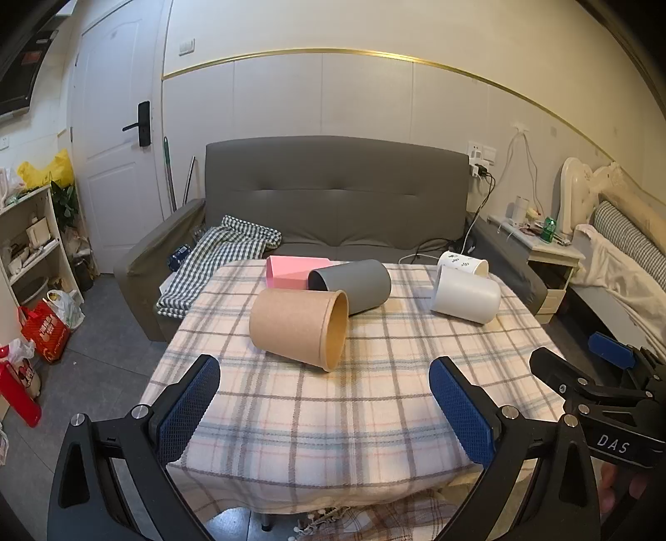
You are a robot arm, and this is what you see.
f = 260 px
> Suppose the white cup at x=466, y=300 is dragged straight away from the brown paper cup at x=298, y=329. Which way does it move in the camera's view, left or right?
right
> Should I tell a person facing the camera to turn to their left from the brown paper cup at x=298, y=329 to find the patterned paper cup at x=462, y=263?
yes
> Would the white cup at x=466, y=300 be on the left or right hand side of a person looking over the camera's shoulder?
right
